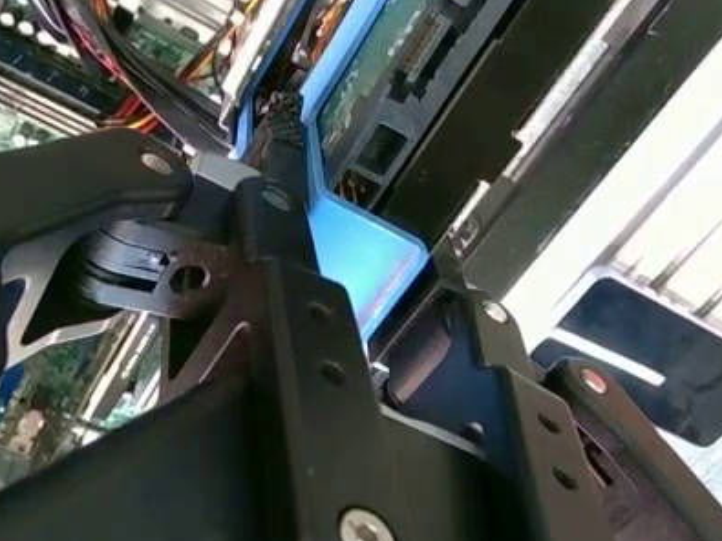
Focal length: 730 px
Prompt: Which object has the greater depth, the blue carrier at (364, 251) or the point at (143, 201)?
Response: The blue carrier at (364, 251) lies farther out.

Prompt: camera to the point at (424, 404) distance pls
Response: Close to 11.9 cm.

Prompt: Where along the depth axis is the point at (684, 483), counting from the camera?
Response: Approximately 10.6 cm.

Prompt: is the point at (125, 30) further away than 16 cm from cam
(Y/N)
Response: Y

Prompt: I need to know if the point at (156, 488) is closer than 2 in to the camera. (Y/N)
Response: N

